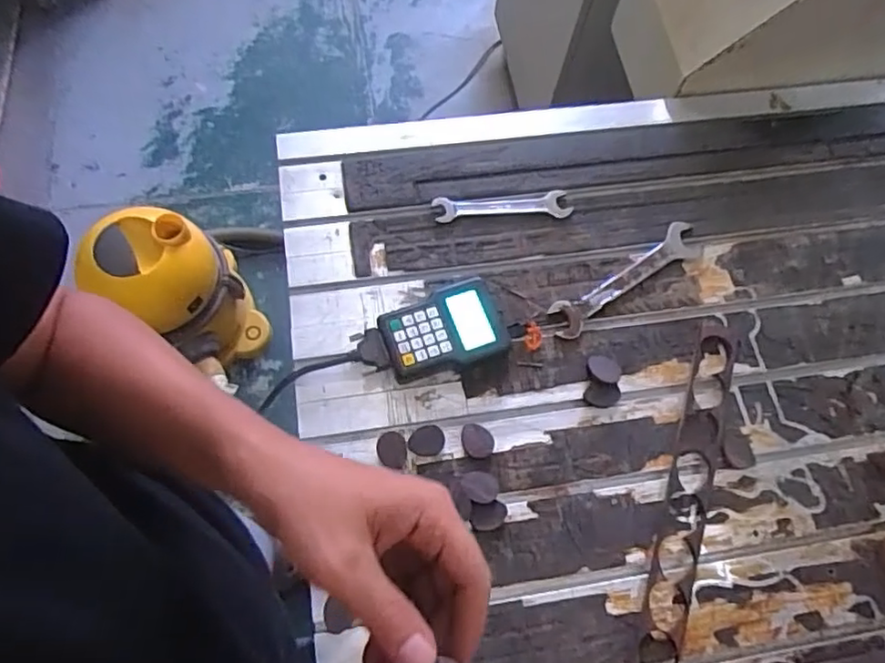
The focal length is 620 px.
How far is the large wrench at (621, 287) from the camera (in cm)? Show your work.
Edges: (554, 335), (688, 245)
Actual size across the view ≈ 21.4 cm
Apparent size = √((688 - 554)² + (335 - 245)²) = 161 px
Distance from the camera = focal length · actual size / apparent size = 620 · 21.4 / 161 = 82.4 cm
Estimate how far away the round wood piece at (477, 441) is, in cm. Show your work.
Edges: (476, 423), (476, 460)
Actual size across the view ≈ 4.3 cm
Apparent size = 460 - 423 = 37 px
Distance from the camera = focal length · actual size / apparent size = 620 · 4.3 / 37 = 72.1 cm
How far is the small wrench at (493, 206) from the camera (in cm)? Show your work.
Edges: (438, 215), (573, 209)
Actual size across the view ≈ 18.7 cm
Apparent size = √((573 - 438)² + (215 - 209)²) = 135 px
Distance from the camera = focal length · actual size / apparent size = 620 · 18.7 / 135 = 85.9 cm
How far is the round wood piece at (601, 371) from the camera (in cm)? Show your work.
Edges: (587, 369), (621, 369)
Actual size across the view ≈ 4.3 cm
Apparent size = 621 - 587 = 34 px
Distance from the camera = focal length · actual size / apparent size = 620 · 4.3 / 34 = 78.4 cm
